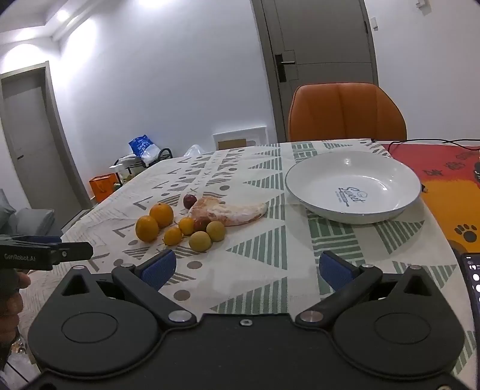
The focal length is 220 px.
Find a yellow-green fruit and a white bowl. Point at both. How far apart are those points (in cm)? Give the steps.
Yellow-green fruit: pixel (215, 229), depth ≈ 28.8 cm
White bowl: pixel (352, 187), depth ≈ 33.8 cm
Gap in the image plane ≈ 22.1 cm
Depth gap = 33.8 - 28.8 = 5.0 cm
Straight-line distance = √(gap in the image plane² + depth gap²) = √(22.1² + 5.0²) = 22.7 cm
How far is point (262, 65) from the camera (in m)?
1.537
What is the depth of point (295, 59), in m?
1.460
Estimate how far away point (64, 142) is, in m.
1.997
